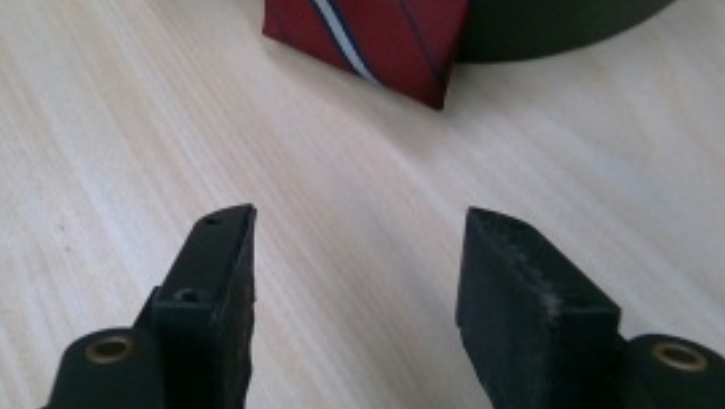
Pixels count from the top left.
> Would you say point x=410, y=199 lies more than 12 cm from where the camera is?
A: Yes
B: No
A
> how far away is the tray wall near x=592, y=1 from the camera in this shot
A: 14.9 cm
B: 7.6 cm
A
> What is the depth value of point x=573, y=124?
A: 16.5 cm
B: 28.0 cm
A
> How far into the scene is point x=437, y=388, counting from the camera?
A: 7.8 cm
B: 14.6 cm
B
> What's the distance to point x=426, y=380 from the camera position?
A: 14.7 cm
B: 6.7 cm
A
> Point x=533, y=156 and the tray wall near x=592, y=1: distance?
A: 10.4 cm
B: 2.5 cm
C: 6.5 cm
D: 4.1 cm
D
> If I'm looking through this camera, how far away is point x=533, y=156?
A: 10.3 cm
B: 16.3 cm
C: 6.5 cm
B
